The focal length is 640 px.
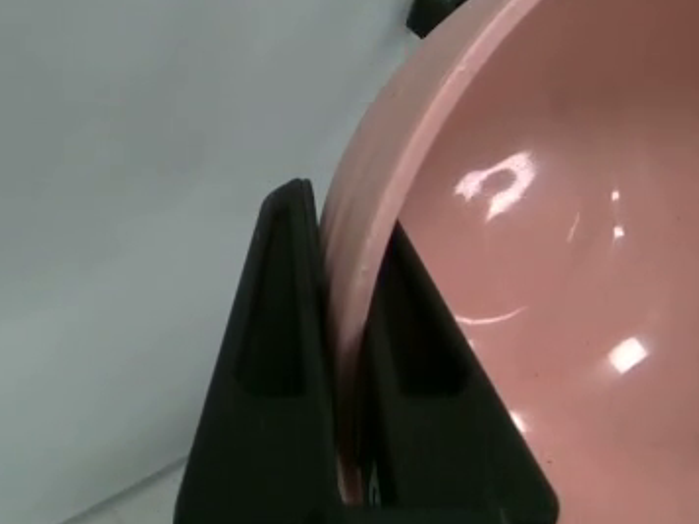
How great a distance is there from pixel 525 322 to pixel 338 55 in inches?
4.76

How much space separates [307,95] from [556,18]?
127mm

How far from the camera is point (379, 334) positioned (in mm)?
87

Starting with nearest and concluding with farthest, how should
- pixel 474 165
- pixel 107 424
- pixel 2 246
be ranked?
pixel 474 165 → pixel 2 246 → pixel 107 424

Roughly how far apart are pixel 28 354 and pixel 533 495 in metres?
0.248

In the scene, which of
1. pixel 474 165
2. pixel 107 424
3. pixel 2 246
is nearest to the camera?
pixel 474 165

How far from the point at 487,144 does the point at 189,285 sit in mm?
188

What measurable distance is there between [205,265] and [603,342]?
177 millimetres

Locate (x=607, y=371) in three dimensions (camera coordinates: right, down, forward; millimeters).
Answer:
(69, 30, 181)

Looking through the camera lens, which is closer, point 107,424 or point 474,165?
point 474,165

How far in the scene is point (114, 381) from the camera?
0.325m

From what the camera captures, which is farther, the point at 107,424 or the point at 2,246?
the point at 107,424

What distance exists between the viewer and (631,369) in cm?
18.1

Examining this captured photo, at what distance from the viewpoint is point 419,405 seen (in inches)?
3.04

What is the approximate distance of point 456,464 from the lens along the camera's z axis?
0.230 feet

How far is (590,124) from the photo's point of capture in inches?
6.19

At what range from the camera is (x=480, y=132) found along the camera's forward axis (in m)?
0.145

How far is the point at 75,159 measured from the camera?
0.195m

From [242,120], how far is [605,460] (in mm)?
157

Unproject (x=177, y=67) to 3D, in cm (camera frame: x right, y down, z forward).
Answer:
(-5.3, -6.0, 19.1)

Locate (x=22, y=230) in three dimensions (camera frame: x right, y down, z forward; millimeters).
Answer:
(-109, -10, 204)

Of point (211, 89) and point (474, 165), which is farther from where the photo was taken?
point (211, 89)

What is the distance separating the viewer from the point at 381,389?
0.079 metres
